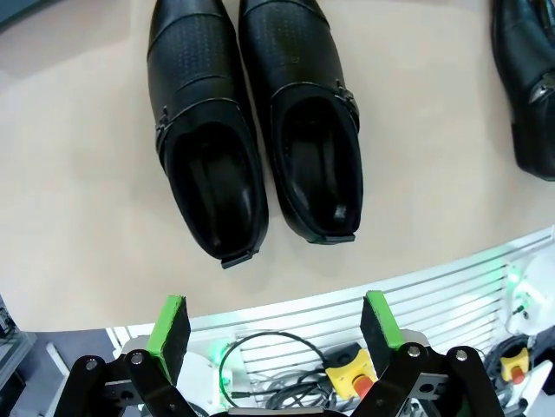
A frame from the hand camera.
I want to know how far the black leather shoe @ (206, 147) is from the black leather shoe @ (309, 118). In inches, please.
2.9 inches
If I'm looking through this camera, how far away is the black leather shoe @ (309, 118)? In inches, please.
8.4 inches
